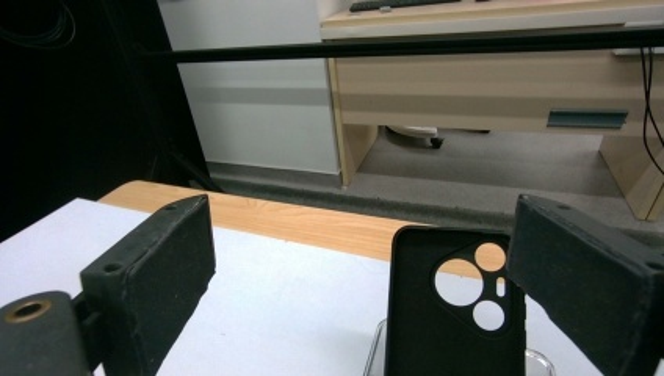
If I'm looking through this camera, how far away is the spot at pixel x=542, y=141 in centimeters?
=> 182.2
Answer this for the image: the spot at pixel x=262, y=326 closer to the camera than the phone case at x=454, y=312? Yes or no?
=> no
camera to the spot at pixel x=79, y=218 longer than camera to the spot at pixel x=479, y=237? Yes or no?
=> yes
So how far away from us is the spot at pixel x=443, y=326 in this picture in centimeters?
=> 20.9
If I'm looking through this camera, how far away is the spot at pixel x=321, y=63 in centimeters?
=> 135.9
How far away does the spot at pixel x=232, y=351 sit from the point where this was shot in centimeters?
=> 29.7
